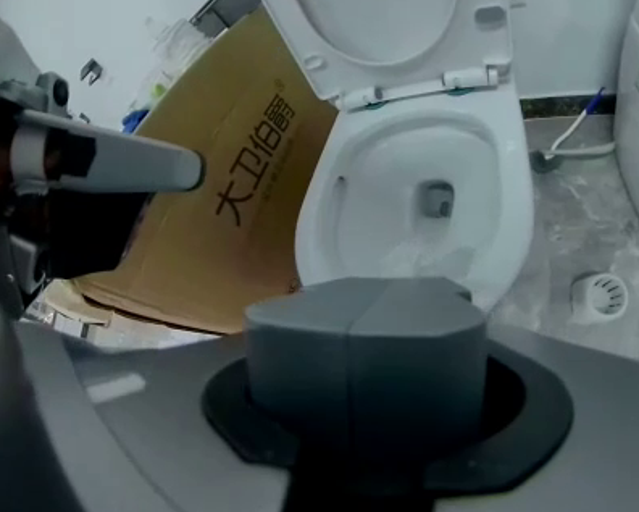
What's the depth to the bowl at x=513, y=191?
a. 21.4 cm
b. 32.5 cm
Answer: a
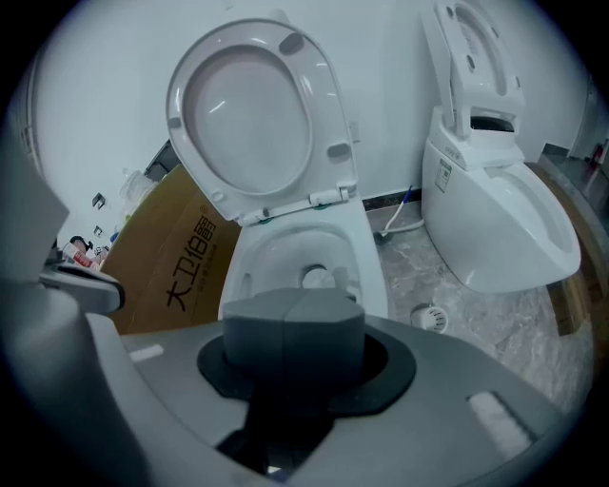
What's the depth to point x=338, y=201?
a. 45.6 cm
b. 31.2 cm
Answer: b
